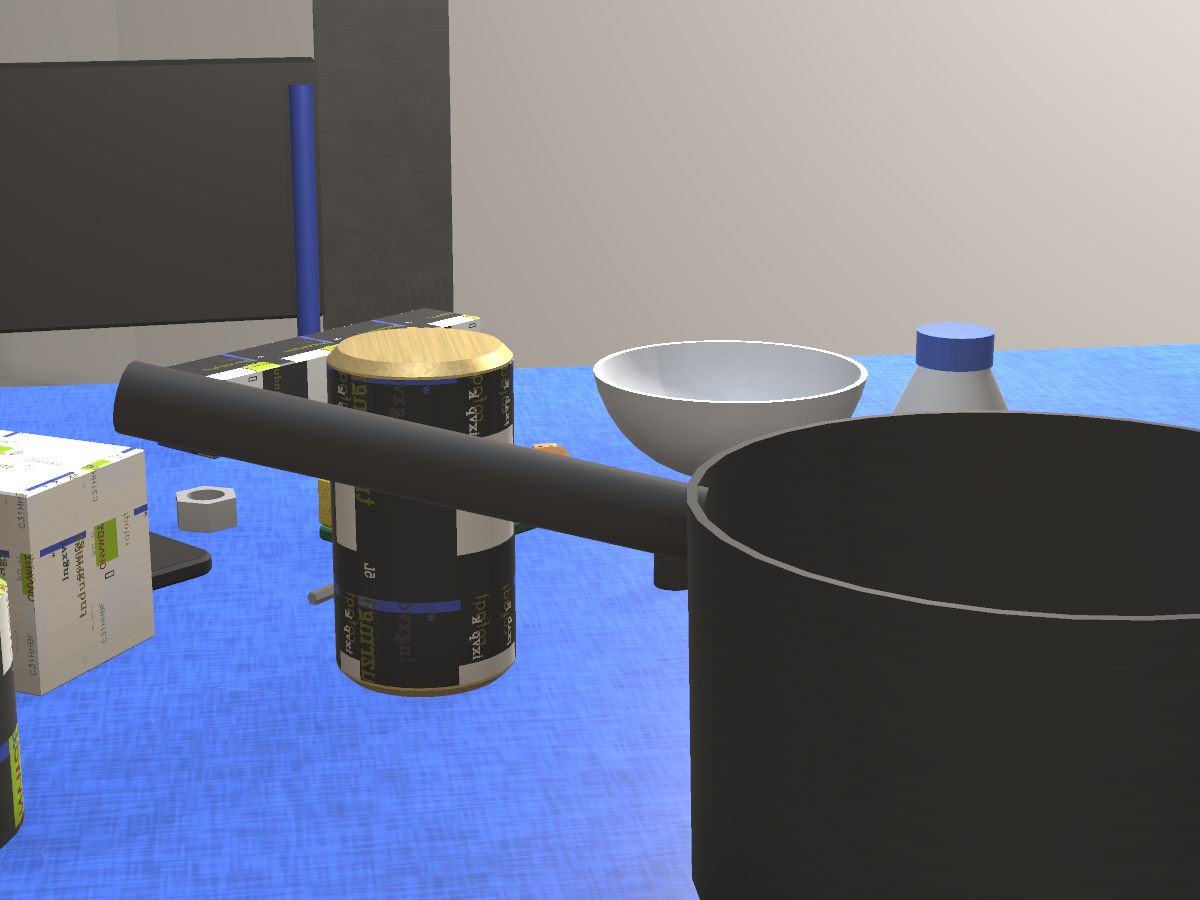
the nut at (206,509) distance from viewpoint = 93.4 centimeters.
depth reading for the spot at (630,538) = 59.9 centimeters.
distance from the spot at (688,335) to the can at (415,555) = 299.9 centimeters.
